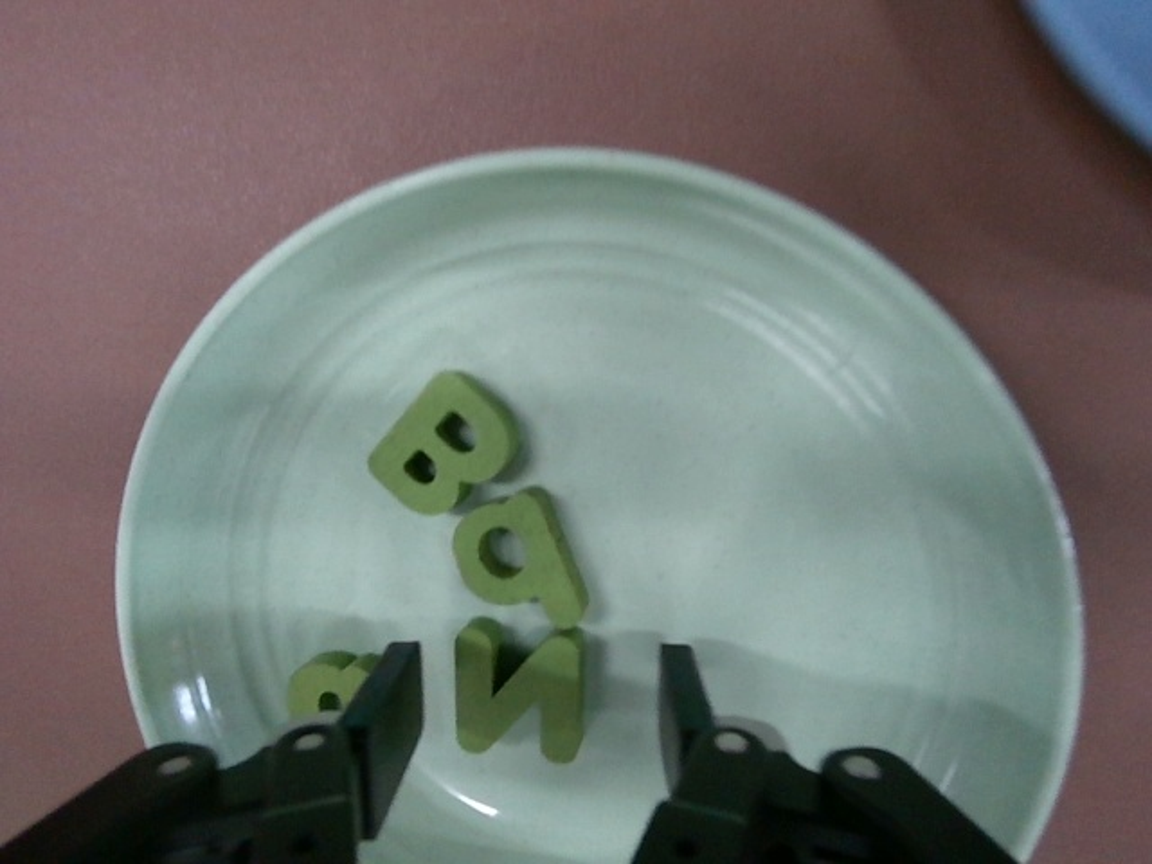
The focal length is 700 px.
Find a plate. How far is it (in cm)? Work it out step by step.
Location: (810, 504)
Opposite edges: (123, 512), (1057, 498)
Apparent size = √((1057 − 123)² + (512 − 498)²) = 934 px
Actual size ≈ 18.4 cm
Depth = focal length × actual size ÷ apparent size = 700 × 18.4 ÷ 934 = 13.8 cm
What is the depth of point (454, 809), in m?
0.177
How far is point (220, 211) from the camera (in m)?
0.166
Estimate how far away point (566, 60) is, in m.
0.148
